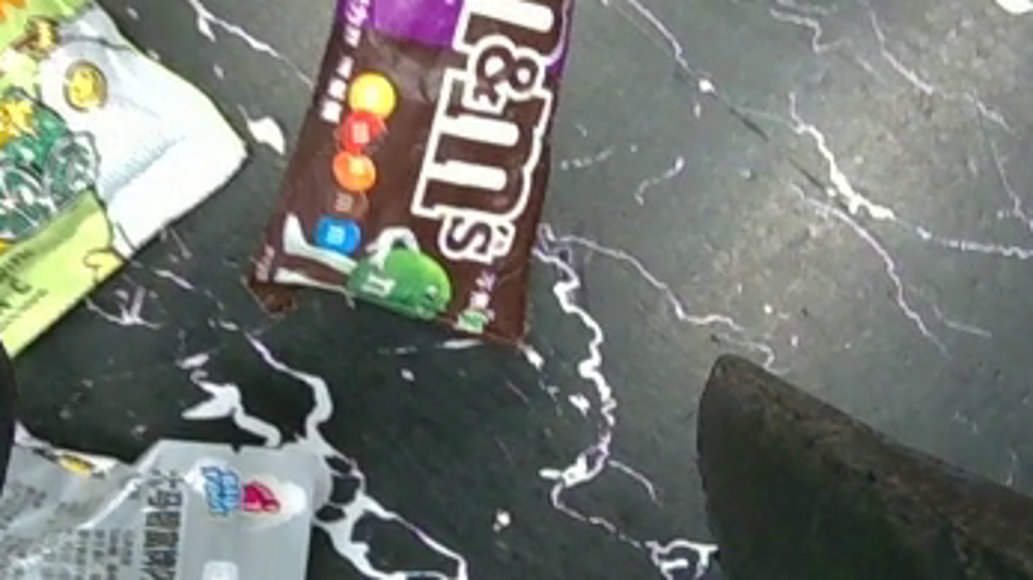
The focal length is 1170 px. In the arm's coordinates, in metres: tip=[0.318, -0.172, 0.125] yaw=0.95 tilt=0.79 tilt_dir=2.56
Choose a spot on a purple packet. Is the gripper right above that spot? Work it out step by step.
Purple packet: at (406, 212)
Spot straight below the gripper: (376, 288)
Gap right in the image ≈ 0.006 m
Gap up in the image ≈ 0.015 m
Image right, in the arm's axes = (cos(yaw), sin(yaw)) = (cos(0.95), sin(0.95)) = (0.582, 0.813)
Image up, in the arm's axes = (-sin(yaw), cos(yaw)) = (-0.813, 0.582)
Move = gap right × image right + gap up × image up = 0.006 × (0.582, 0.813) + 0.015 × (-0.813, 0.582) = (-0.009, 0.014) m
New position = tip + move = (0.318, -0.172) + (-0.009, 0.014) = (0.309, -0.158) m
Length of the move = √((-0.009)² + 0.014²) = 0.017 m
Lined up (within 0.02 m)? 0.017 < 0.02, so yes
